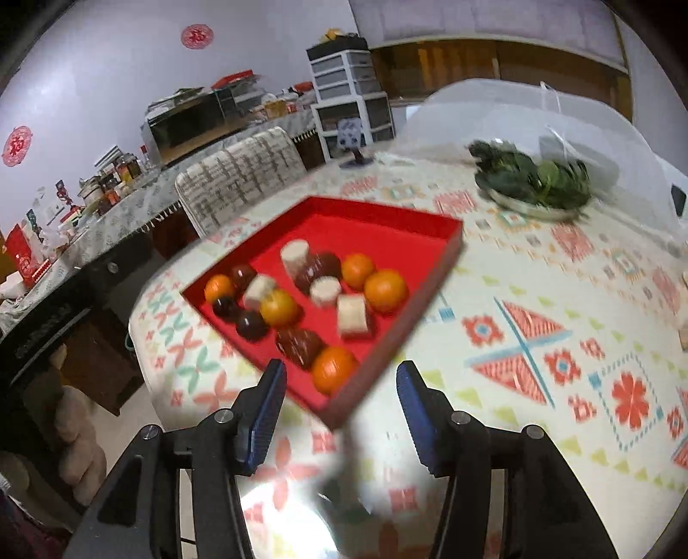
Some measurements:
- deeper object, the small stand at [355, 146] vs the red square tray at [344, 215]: the small stand
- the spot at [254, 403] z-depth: 0.082 m
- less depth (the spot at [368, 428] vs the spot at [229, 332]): the spot at [368, 428]
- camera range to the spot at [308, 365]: 0.192 m
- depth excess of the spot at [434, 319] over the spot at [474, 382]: 0.049 m
